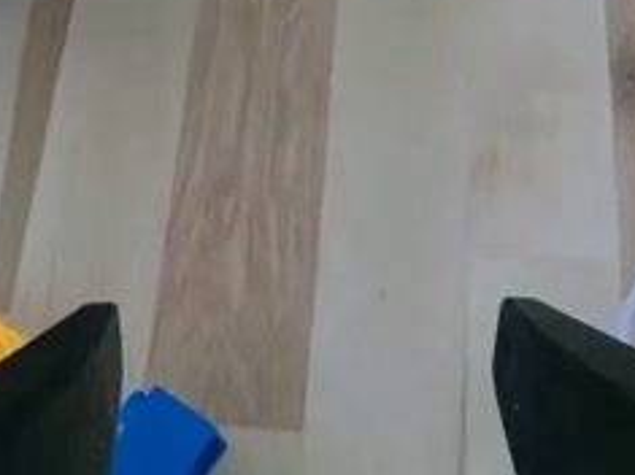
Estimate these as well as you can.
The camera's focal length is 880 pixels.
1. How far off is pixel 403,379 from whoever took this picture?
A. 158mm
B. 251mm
B
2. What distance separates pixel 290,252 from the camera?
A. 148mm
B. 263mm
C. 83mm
B
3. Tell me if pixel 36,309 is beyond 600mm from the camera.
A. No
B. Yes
A
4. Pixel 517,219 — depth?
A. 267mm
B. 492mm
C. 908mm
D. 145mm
A
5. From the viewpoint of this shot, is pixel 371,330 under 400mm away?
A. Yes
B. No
A
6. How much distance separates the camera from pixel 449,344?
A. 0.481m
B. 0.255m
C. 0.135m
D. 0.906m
B
